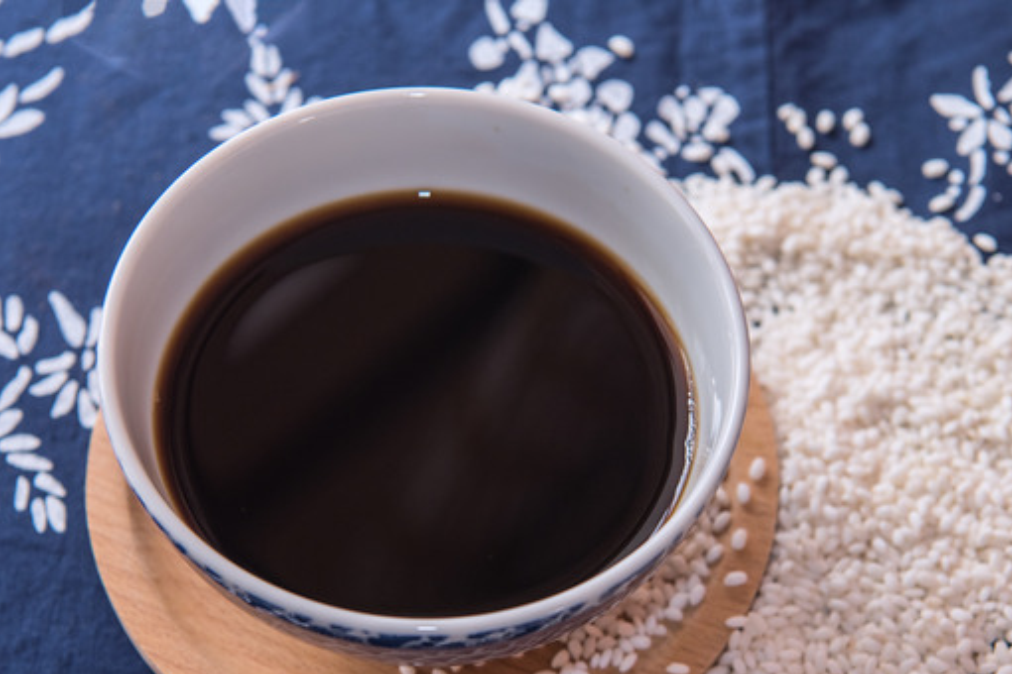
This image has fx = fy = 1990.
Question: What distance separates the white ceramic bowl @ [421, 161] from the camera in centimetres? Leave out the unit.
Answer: 37.7

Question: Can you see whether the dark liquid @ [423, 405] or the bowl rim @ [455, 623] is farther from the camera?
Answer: dark liquid

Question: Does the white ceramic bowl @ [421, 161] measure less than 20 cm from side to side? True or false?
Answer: True

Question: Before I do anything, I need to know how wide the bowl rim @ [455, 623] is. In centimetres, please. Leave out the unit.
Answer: 10.4

